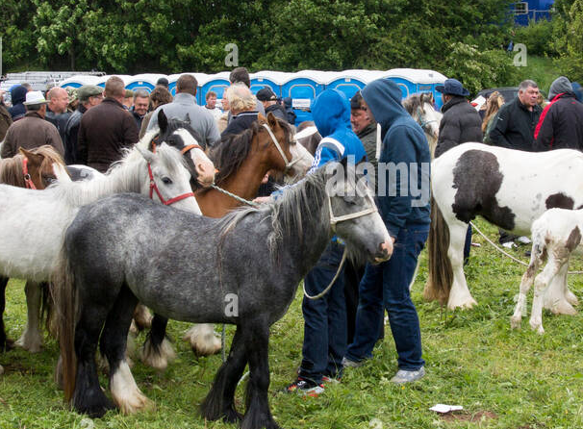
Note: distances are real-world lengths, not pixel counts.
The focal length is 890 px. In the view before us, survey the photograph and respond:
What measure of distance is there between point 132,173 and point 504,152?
442cm

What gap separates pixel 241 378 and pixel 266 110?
600 cm

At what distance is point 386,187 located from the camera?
6.74 metres

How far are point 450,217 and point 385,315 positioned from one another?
1449 mm

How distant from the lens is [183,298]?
587cm

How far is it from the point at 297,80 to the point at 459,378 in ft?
62.6

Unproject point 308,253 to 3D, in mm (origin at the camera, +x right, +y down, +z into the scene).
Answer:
(116, 257, 5877)

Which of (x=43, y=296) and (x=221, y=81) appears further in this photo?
(x=221, y=81)

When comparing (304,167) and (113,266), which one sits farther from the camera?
(304,167)

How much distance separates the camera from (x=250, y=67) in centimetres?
3672

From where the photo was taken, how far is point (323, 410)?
6279 mm

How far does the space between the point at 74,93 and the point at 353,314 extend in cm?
1400

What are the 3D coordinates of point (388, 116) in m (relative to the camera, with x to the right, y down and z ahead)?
(0.75, -0.75, 6.82)

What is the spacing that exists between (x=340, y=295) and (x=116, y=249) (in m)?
1.87

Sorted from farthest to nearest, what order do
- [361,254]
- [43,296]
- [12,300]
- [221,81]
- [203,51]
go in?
[203,51] > [221,81] > [12,300] > [43,296] > [361,254]

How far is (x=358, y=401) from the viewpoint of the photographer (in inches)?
252

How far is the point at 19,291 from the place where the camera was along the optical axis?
1056 centimetres

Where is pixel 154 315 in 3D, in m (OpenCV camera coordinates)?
(-1.11, 0.83, 7.44)

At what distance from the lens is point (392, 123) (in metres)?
6.82

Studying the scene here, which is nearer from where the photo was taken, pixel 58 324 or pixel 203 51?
pixel 58 324

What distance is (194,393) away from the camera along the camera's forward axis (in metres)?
6.74

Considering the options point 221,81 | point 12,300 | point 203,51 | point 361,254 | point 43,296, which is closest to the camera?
point 361,254

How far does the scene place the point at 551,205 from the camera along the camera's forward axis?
9003 millimetres
